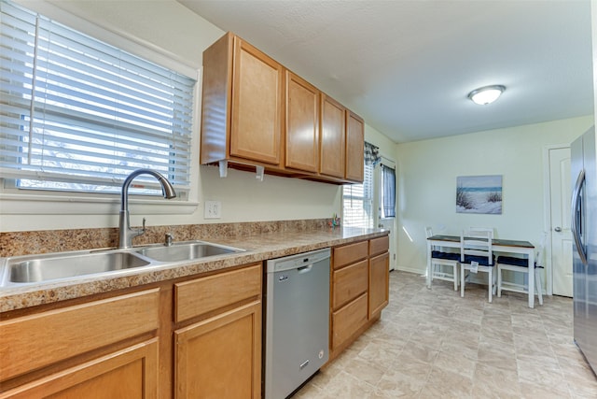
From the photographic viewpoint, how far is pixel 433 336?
230cm

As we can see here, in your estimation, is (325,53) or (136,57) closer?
(136,57)

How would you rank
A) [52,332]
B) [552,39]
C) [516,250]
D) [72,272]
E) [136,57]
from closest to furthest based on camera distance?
[52,332]
[72,272]
[136,57]
[552,39]
[516,250]

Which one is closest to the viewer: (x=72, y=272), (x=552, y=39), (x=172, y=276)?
(x=172, y=276)

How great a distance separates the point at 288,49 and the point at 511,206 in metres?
3.85

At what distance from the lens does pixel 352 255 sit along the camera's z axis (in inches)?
80.0

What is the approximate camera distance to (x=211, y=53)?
169cm

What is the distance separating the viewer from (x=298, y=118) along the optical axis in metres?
2.01

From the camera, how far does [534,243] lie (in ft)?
11.8

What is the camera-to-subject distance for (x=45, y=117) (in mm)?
1192

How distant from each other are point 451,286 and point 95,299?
4235mm

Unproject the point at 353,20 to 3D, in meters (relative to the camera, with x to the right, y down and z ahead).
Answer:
(0.37, -1.20, 1.74)

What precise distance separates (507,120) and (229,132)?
12.7ft

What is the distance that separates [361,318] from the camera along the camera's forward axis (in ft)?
7.16

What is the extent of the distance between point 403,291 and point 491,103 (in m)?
2.56

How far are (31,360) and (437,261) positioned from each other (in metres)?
4.01

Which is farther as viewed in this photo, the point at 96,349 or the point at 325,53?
the point at 325,53

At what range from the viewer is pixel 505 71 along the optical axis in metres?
2.32

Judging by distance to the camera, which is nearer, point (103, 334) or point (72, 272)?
point (103, 334)

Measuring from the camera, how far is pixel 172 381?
0.99 metres

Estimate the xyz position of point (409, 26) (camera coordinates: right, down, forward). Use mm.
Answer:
(770, -1193, 1788)

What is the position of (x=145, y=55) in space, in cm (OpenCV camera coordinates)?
(-88, -82, 148)

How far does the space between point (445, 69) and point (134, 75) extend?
8.01ft
